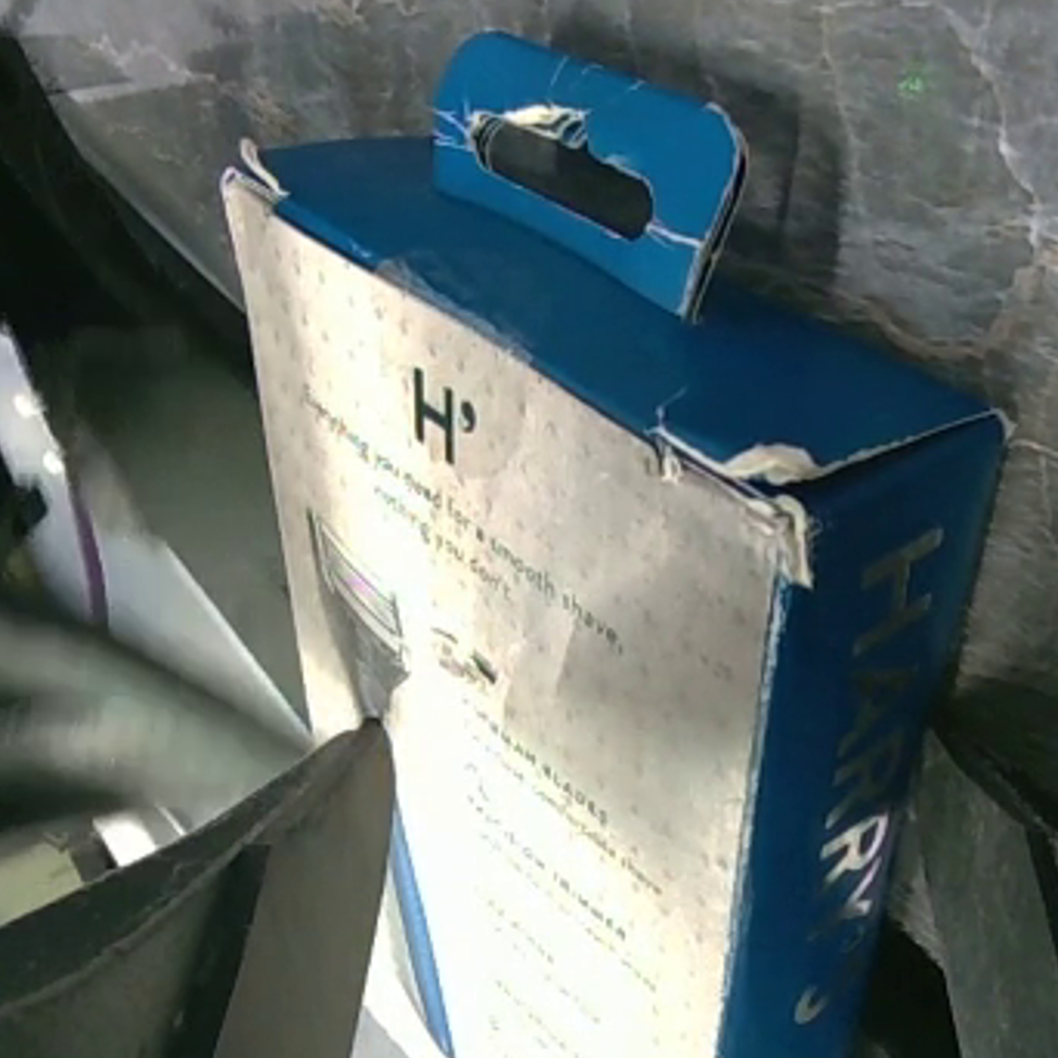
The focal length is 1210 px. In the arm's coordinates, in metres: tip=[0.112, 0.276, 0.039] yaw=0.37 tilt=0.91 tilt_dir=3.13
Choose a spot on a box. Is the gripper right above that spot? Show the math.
Box: at (629, 539)
Where the gripper would land: (653, 756)
Gap right in the picture: about 0.006 m
Gap up in the picture: about 0.036 m
Picture right, in the arm's axes = (cos(yaw), sin(yaw)) = (cos(0.37), sin(0.37)) = (0.932, 0.362)
Picture up, in the arm's axes = (-sin(yaw), cos(yaw)) = (-0.362, 0.932)
Move = gap right * picture right + gap up * picture up = 0.006 * (0.932, 0.362) + 0.036 * (-0.362, 0.932) = (-0.007, 0.036) m
Goal = tip + move = (0.112, 0.276) + (-0.007, 0.036) = (0.105, 0.312) m
Length of the move = sqrt((-0.007)^2 + 0.036^2) = 0.037 m
Lined up (within 0.02 m)? 0.037 >= 0.02, so no
